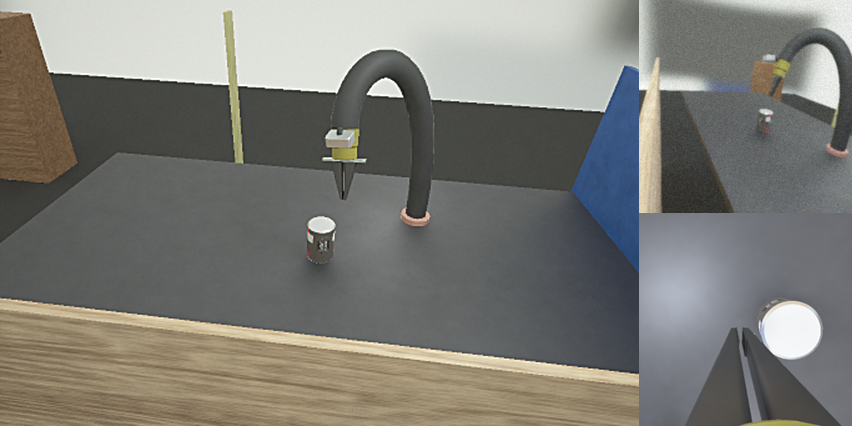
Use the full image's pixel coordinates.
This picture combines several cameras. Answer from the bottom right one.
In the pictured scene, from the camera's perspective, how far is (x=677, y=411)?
0.397m

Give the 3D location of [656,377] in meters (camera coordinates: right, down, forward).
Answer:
(-0.179, 0.115, 0.387)

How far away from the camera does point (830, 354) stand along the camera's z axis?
14.85 inches

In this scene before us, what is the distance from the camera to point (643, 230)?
1.137 feet

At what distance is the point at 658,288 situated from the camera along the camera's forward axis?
0.362 metres

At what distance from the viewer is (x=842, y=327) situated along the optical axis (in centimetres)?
37.0

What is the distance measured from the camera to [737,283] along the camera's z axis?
1.181 ft

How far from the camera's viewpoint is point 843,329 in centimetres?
37.1

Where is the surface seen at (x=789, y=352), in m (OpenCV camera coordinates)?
(0.052, 0.041, 0.264)

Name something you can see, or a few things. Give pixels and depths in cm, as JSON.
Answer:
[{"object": "can", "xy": [790, 328], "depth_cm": 25.9}]

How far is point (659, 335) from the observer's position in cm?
37.5
